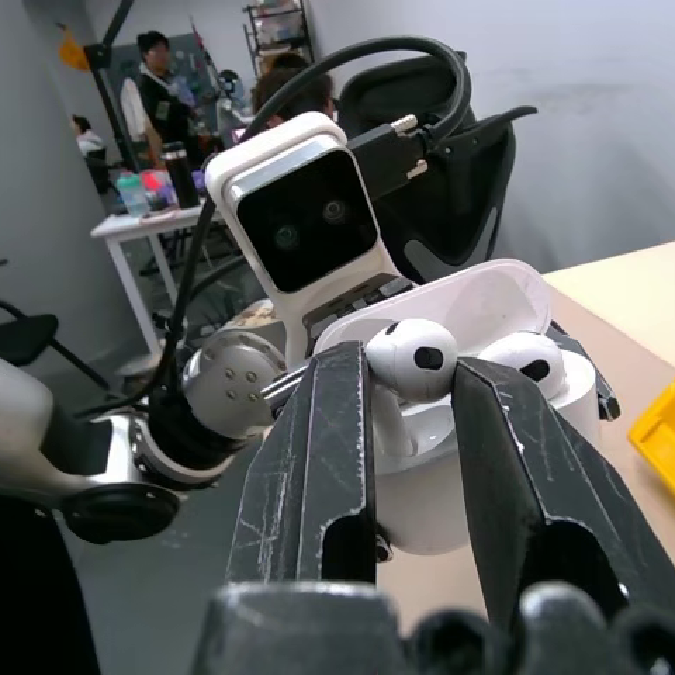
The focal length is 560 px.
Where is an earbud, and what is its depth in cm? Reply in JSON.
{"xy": [529, 352], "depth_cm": 11.7}
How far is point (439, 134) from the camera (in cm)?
18.9
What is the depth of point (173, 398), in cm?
29.4
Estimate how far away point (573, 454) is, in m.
0.067
